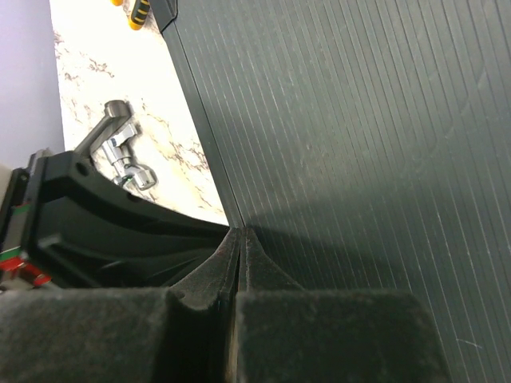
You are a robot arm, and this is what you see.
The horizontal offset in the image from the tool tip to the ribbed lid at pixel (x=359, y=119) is 4.3 cm right.
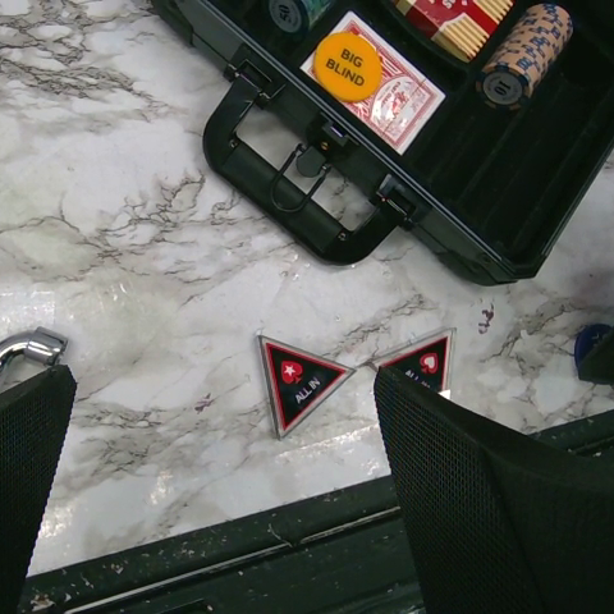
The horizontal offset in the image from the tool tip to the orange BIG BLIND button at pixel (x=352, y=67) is 7.9 cm right.
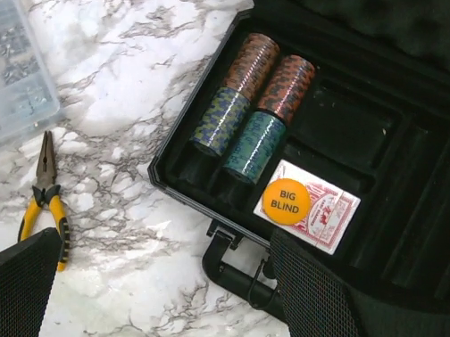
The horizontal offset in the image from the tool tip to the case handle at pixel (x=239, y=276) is 6.8 cm right.
